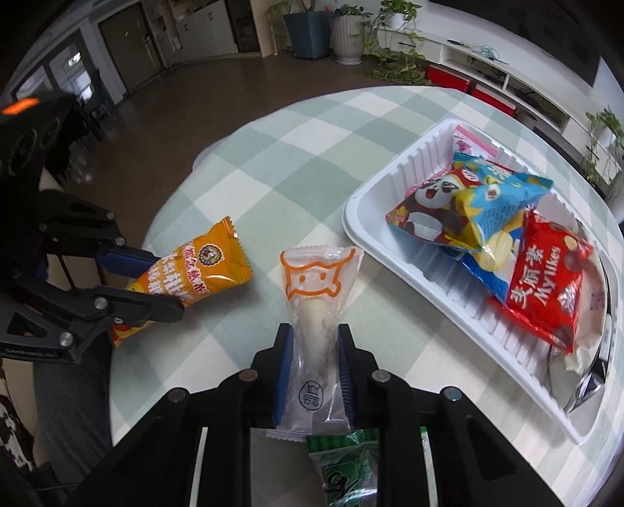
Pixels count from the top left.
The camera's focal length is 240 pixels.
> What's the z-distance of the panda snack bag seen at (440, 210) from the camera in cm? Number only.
11
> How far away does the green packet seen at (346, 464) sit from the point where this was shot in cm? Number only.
9
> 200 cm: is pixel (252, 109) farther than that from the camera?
No
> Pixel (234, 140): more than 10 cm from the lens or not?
Yes
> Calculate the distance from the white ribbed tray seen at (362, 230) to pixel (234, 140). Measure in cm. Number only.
19
